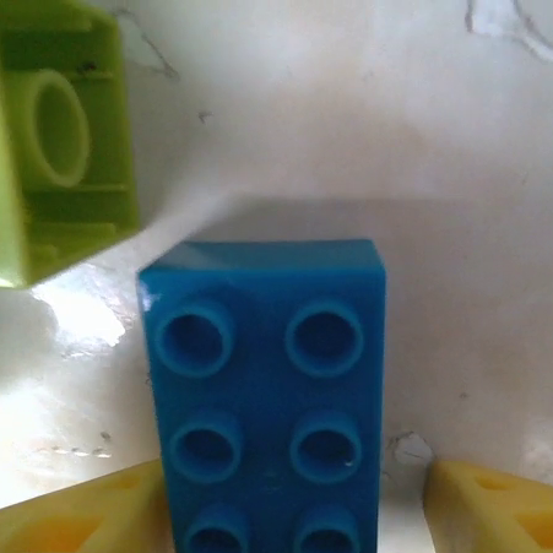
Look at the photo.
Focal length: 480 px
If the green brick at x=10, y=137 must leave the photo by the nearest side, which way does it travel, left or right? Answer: left
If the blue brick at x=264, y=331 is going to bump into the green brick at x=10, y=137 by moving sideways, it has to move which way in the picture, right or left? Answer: left
